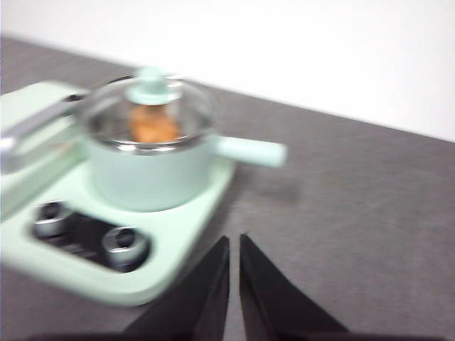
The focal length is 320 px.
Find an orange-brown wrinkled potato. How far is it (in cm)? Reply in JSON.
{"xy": [152, 126], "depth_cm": 35.8}
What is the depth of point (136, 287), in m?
0.292
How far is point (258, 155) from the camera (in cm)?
37.5
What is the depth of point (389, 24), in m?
0.623
